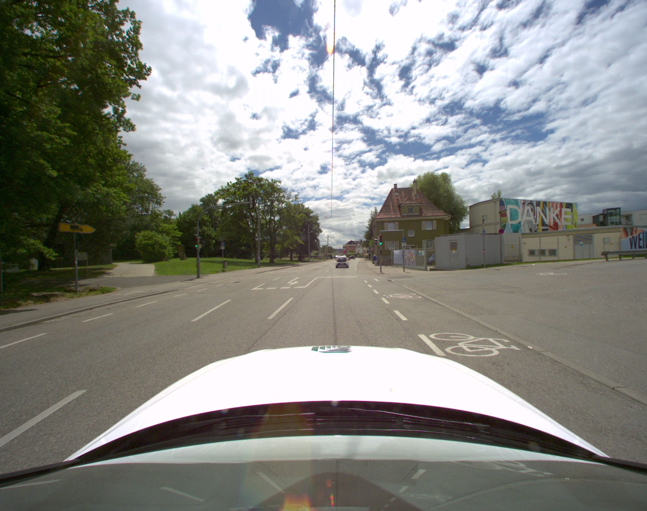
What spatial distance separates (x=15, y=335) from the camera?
582cm

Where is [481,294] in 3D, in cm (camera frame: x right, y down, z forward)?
(530, 139, 838)

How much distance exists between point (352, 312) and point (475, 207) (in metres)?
48.3

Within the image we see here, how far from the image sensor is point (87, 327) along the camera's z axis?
611 centimetres

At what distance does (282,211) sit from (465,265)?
105 feet

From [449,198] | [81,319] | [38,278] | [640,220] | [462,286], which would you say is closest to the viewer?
[81,319]

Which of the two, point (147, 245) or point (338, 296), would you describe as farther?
point (147, 245)

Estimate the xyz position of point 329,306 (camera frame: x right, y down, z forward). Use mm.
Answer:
(31, 1583, 7487)

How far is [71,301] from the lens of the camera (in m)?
9.98

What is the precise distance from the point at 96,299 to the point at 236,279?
1021cm

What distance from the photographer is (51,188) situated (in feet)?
31.7

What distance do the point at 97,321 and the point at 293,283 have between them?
8.83m

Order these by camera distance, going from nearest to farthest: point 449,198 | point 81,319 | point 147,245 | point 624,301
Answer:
point 624,301
point 81,319
point 147,245
point 449,198

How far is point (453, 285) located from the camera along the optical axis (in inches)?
427

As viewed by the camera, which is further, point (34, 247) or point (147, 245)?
point (147, 245)

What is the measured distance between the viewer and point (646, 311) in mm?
5388

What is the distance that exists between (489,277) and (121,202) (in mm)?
23671

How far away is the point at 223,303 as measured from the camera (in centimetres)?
885

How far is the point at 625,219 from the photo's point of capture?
197 ft

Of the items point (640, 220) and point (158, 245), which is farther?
point (640, 220)

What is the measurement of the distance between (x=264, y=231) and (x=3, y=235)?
118ft

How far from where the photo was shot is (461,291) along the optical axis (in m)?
9.33

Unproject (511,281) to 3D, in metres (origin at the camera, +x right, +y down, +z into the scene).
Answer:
(8.12, 1.20, 10.70)
